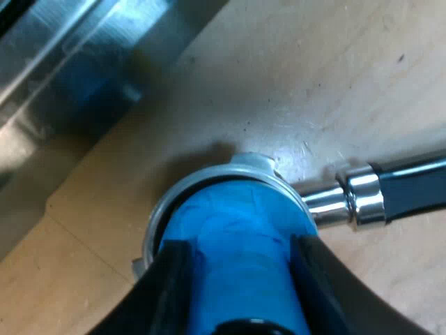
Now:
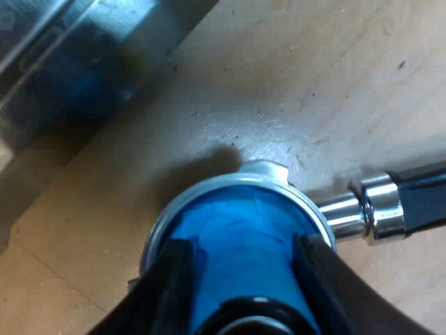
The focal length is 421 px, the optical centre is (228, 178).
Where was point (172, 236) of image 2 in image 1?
moved
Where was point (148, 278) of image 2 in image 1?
on the gripper
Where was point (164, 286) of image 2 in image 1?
on the gripper
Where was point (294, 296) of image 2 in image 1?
on the gripper
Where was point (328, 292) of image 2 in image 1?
on the gripper
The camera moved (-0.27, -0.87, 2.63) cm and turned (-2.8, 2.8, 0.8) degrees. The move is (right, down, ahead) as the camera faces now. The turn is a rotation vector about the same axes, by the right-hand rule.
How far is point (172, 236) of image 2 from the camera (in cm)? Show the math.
Same point in image 1: it moved, so can't triangulate
Depth by eye ≈ 12.3 cm
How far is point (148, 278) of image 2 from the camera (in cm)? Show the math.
Same point in image 1: it moves with the camera, so can't triangulate
Depth by eye ≈ 9.3 cm
